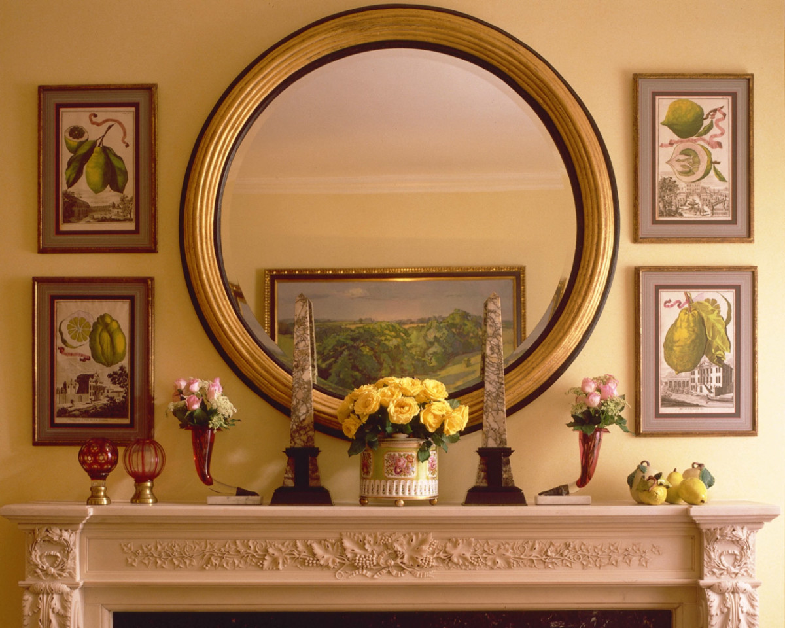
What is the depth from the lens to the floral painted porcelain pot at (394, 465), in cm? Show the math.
Opposite edges: (359, 473), (438, 473)
True size across the view: about 24.4 cm
Size in the image = 438 - 359 = 79 px
Focal length: about 800 px
Distance from the camera = focal length * true size / size in the image = 800 * 24.4 / 79 = 247.1 cm
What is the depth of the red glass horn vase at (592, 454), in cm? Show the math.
Opposite edges: (598, 428), (577, 487)
True size across the view: about 20.6 cm
Size in the image = sqrt((598 - 577)^2 + (487 - 428)^2) = 63 px
Distance from the camera = focal length * true size / size in the image = 800 * 20.6 / 63 = 261.6 cm
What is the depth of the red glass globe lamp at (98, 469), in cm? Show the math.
Opposite edges: (98, 437), (98, 505)
True size across the view: about 21.7 cm
Size in the image = 505 - 437 = 68 px
Distance from the camera = focal length * true size / size in the image = 800 * 21.7 / 68 = 255.3 cm
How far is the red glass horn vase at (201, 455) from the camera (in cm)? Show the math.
Opposite edges: (203, 426), (203, 483)
True size across the view: about 18.8 cm
Size in the image = 483 - 426 = 57 px
Distance from the camera = focal length * true size / size in the image = 800 * 18.8 / 57 = 263.9 cm
